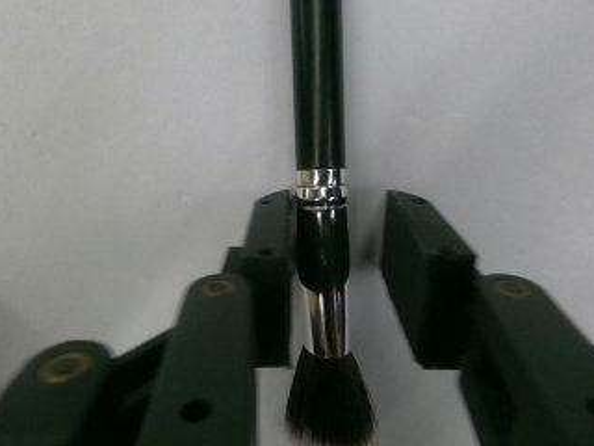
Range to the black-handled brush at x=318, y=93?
Its depth is about 8.3 cm.
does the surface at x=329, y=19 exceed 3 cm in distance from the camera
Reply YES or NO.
YES
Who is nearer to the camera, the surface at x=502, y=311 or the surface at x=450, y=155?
Pretty sure it's the surface at x=502, y=311.
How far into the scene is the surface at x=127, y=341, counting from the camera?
Looks like 11.5 cm.
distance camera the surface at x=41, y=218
Somewhere near 11.0 cm.
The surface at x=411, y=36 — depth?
9.9 cm from the camera.
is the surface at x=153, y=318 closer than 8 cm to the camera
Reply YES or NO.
NO
